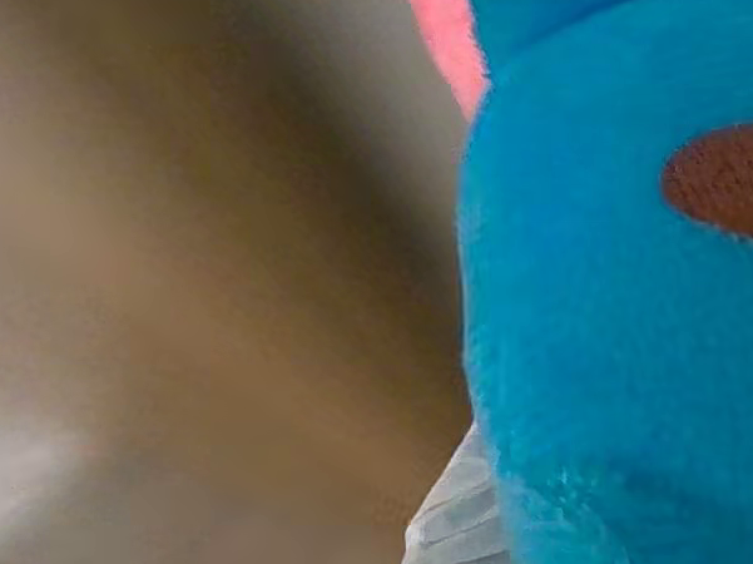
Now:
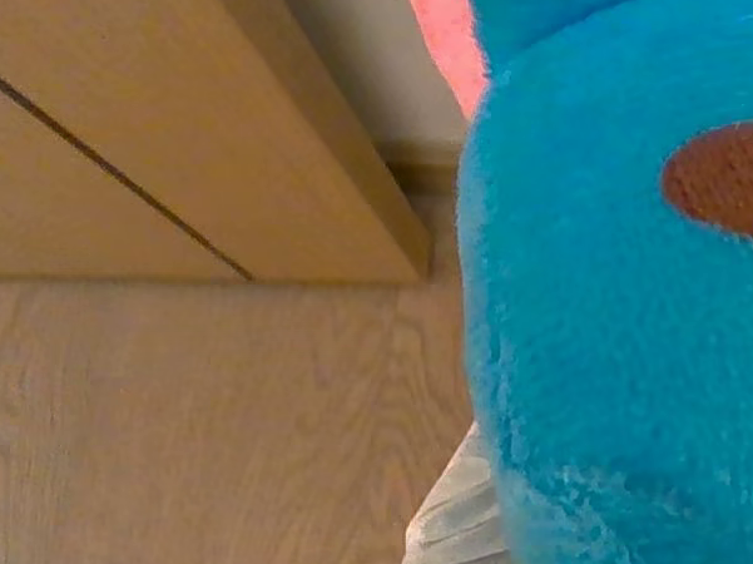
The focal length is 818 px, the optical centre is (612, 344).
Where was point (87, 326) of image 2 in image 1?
[343, 551]
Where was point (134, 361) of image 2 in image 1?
out of view
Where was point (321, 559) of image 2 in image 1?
out of view
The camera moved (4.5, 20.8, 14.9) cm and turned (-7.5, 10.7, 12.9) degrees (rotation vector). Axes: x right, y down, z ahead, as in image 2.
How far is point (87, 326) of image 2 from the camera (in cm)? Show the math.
Match in image 1: (343, 551)
Lens distortion: small
Corrected for the turn = (343, 551) rotated by (7.5, -10.7, -12.9) degrees = (218, 527)
Disparity in y = 527 − 326 = 201 px
Pixels from centre = 527 − 344 = 183 px
Depth = (focal length × move down − pixels from centre × move ahead) / disparity = (818 × 20.8 − 183 × 14.9) / 201 = (17014.4 − 2726.7) / 201 = 14287.7 / 201 = 71.1 cm
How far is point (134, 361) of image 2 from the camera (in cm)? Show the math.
Match in image 1: out of view, so can't triangulate
Estimated depth ≈ 69.6 cm
